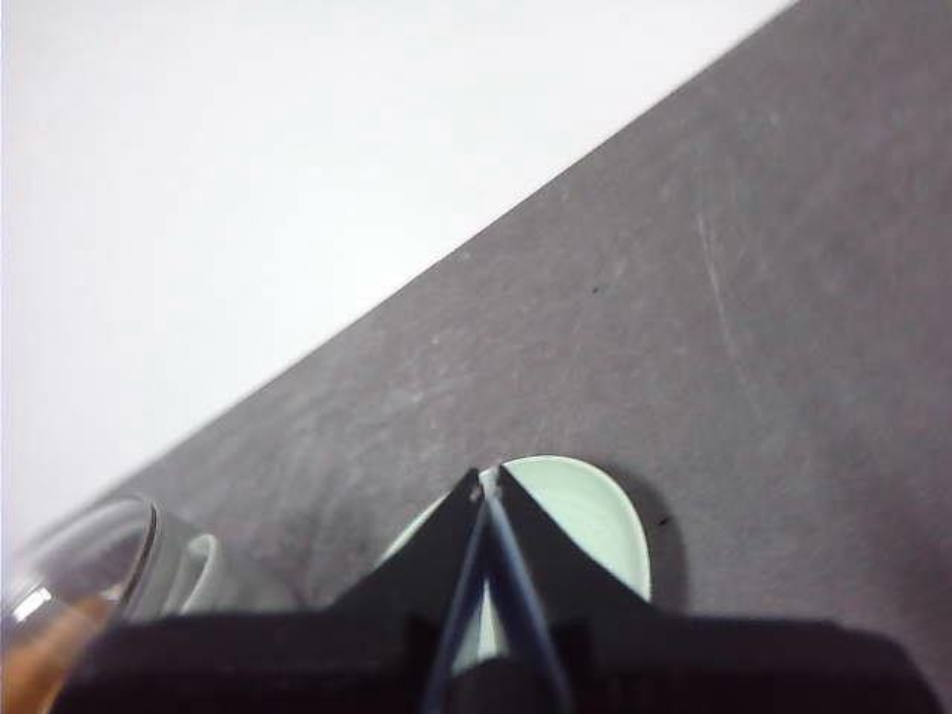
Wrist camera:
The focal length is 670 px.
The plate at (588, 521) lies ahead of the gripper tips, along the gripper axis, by 18.6cm.
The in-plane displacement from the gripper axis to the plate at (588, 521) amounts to 5.4cm to the right and 14.0cm down.
